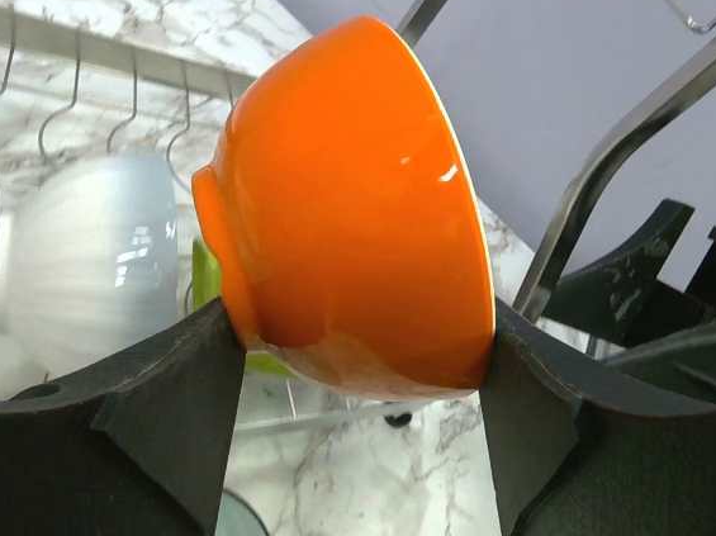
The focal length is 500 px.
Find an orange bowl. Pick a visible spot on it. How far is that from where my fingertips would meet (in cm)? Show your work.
Where the fingertips would meet: pixel (360, 301), depth ≈ 14.9 cm
Orange bowl: pixel (354, 208), depth ≈ 10.4 cm
Forward = object depth - fingertip depth = 10.4 - 14.9 = -4.5 cm
Right of the fingertips ≈ 0.1 cm
Down from the fingertips ≈ -2.5 cm
Distance = √(forward² + right² + down²) = √((-4.5)² + 0.1² + (-2.5)²) = 5.1 cm
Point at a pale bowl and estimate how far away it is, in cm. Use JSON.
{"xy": [88, 257], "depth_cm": 19.5}
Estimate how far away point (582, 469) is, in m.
0.066
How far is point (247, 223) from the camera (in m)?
0.116
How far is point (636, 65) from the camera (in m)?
0.531
